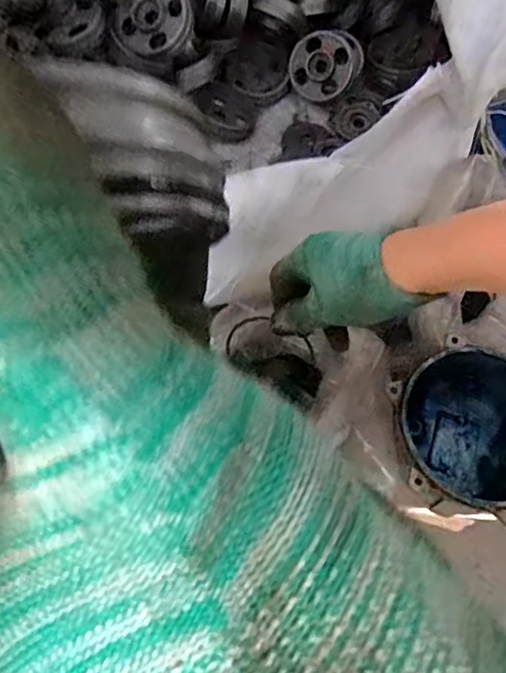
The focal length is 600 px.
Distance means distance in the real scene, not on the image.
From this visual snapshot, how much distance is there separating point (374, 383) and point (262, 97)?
0.470m

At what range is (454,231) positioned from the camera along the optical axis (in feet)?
1.213

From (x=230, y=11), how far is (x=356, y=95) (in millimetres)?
195

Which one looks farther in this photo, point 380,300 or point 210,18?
point 210,18

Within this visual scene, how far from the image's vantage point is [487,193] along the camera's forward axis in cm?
70.5

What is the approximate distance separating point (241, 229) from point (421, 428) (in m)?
0.264

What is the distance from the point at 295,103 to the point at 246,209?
0.393 metres

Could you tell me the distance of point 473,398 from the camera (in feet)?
1.991

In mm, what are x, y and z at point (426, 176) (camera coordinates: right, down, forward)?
(202, -186, 685)

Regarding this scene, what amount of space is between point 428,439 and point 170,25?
54.2 centimetres

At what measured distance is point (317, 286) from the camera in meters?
0.443

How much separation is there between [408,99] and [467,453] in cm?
36.3

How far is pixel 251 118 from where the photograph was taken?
0.820 metres

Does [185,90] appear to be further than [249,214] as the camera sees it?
Yes

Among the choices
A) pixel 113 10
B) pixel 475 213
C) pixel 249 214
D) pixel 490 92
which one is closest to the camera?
pixel 475 213

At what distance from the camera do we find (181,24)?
686mm

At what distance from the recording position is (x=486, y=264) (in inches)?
14.57

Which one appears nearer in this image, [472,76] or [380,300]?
[380,300]

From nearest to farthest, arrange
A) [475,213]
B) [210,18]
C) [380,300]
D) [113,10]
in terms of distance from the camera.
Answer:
[475,213] < [380,300] < [113,10] < [210,18]

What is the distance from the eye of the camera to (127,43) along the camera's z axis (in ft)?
2.323

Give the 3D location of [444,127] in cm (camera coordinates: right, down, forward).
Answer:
(21.8, -23.8, 66.6)

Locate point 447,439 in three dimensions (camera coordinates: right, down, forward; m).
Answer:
(0.195, 0.103, 0.594)

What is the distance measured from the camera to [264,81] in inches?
32.43
